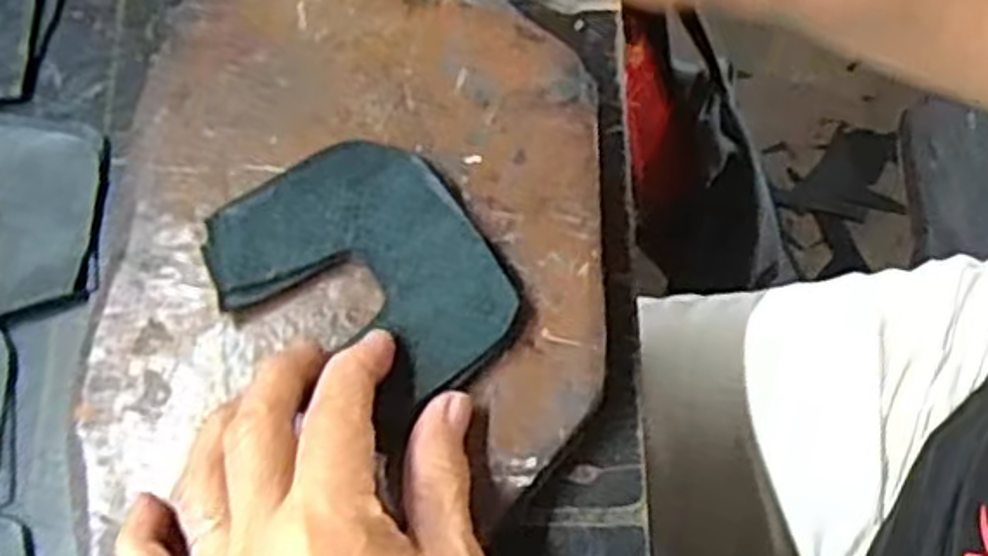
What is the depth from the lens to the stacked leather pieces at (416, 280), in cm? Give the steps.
Edge pixels: (261, 183), (467, 387)
Real size parallel to the image plane ≈ 10.0 cm
Apparent size = √((467 - 261)² + (387 - 183)²) = 290 px
Focal length ≈ 1010 px
Depth = focal length · real size / apparent size = 1010 · 10.0 / 290 = 34.8 cm
